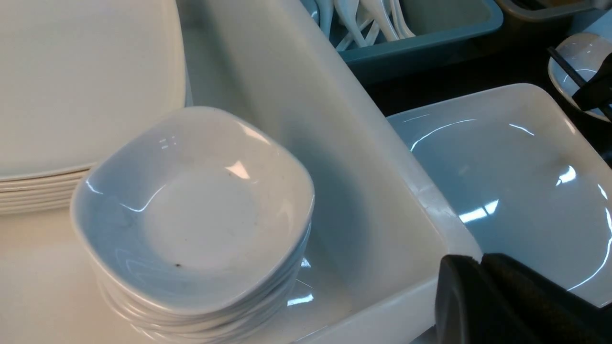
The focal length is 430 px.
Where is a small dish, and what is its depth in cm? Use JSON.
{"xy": [192, 207], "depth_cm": 26.9}
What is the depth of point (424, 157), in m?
0.435
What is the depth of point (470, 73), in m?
0.505
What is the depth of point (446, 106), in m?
0.467
